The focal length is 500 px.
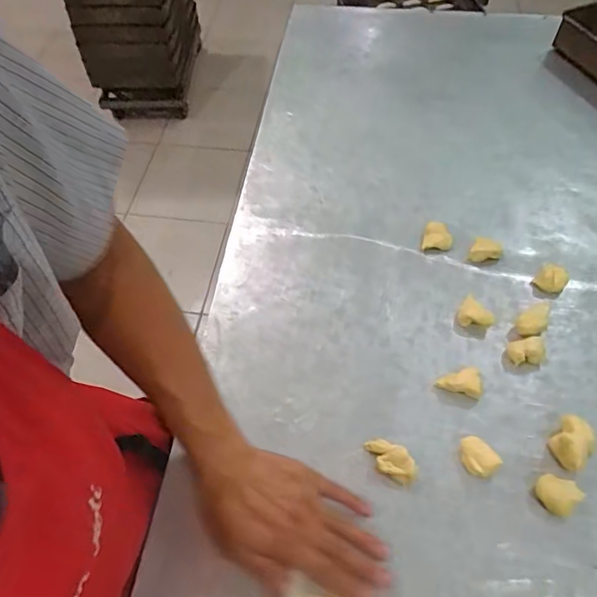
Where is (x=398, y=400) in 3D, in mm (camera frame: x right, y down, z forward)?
(116, 118, 571)

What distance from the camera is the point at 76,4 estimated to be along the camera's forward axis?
173.4 cm

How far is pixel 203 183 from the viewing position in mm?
1976

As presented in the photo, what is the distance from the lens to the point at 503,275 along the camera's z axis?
659 mm

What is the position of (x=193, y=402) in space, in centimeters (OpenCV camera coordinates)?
(-10.0, 9.8, 46.9)

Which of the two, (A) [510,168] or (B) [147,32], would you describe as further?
(B) [147,32]

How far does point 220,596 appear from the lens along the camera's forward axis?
470mm

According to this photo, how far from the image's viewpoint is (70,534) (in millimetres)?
273

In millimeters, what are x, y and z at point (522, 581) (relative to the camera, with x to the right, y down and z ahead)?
(214, 271, 474)

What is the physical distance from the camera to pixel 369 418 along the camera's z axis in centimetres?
55.9

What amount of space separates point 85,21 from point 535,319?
73.95 inches

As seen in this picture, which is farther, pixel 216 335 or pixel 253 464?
pixel 216 335

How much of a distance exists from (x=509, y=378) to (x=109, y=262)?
0.457 meters

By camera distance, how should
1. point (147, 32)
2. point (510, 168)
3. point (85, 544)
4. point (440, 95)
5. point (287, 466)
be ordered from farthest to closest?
point (147, 32)
point (440, 95)
point (510, 168)
point (287, 466)
point (85, 544)

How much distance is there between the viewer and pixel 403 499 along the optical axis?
513 millimetres

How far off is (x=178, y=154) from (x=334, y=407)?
181.8 cm

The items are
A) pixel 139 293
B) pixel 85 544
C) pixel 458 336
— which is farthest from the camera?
pixel 458 336

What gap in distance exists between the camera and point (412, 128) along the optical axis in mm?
824

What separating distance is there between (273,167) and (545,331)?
45.3 cm

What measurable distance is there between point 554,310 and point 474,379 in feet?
0.518

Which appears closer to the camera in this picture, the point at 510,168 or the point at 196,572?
the point at 196,572

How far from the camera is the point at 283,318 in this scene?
0.642m

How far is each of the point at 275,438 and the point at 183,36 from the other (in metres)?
1.961
